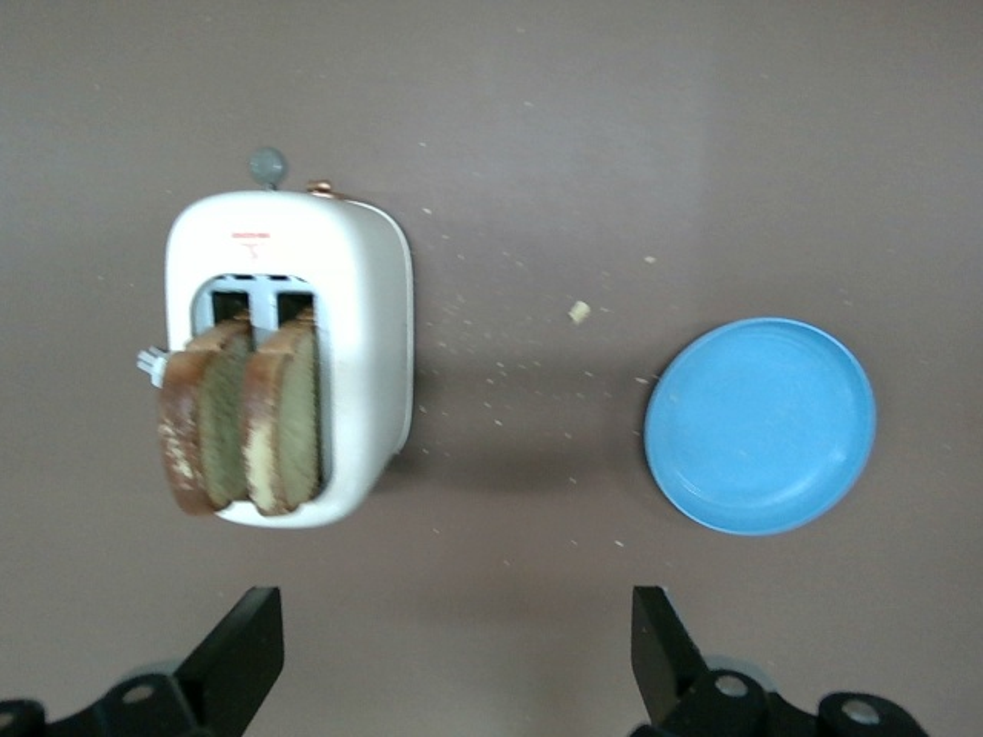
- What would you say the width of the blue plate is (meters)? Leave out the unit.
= 0.197
